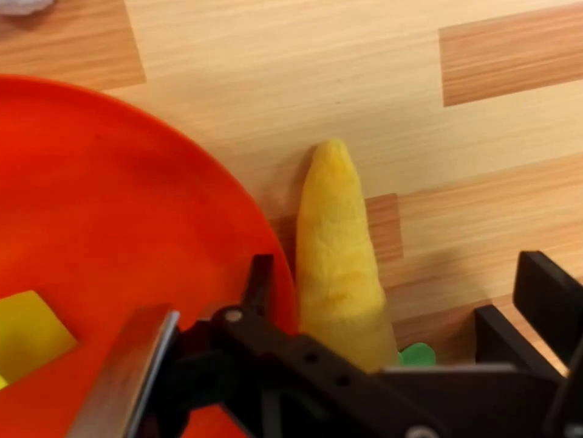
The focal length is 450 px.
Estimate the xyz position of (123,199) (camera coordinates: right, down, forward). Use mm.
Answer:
(-67, -8, 184)

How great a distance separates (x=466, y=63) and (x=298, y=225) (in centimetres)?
9.6

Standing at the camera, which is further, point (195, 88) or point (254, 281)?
point (195, 88)

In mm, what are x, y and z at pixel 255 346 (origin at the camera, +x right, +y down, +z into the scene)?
(-8, 28, 99)

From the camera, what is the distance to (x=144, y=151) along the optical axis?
0.178 meters

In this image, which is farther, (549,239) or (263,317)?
(549,239)

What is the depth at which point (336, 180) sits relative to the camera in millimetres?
173

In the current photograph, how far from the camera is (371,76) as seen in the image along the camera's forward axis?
0.581 feet

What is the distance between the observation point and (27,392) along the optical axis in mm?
197

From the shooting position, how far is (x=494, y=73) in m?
0.180

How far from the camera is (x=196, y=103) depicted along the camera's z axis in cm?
17.6

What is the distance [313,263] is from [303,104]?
63mm

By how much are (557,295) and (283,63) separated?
0.126 m

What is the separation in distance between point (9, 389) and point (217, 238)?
0.106 m

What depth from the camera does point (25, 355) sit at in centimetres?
16.3

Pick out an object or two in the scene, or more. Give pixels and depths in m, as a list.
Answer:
- carrot [337, 255]: 0.171 m

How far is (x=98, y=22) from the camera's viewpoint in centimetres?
16.5
